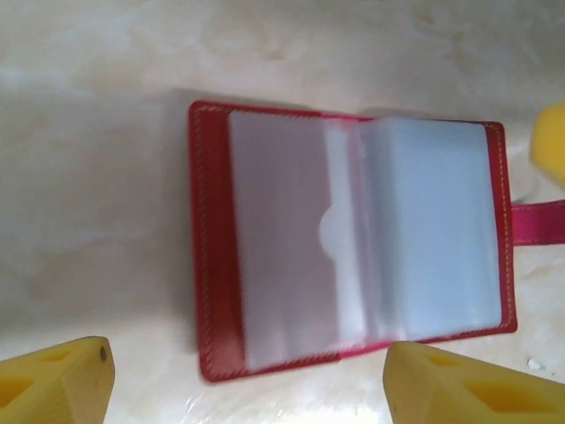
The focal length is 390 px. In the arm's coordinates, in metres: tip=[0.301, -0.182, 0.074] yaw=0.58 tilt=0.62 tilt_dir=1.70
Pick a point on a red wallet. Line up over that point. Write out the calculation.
Red wallet: pixel (353, 234)
Spot straight below the gripper: (207, 322)
Offset right in the picture ~ 0.062 m
Offset up in the picture ~ 0.034 m
Picture right, in the arm's axes = (cos(yaw), sin(yaw)) = (cos(0.58), sin(0.58)) = (0.836, 0.548)
Picture up, in the arm's axes = (-sin(yaw), cos(yaw)) = (-0.548, 0.836)
Move = offset right * picture right + offset up * picture up = 0.062 * (0.836, 0.548) + 0.034 * (-0.548, 0.836) = (0.033, 0.062) m
Target = tip + move = (0.301, -0.182) + (0.033, 0.062) = (0.334, -0.120) m
Distance to move = sqrt(0.033**2 + 0.062**2) = 0.070 m
Lined up already (within 0.02 m)? 0.070 >= 0.02, so no
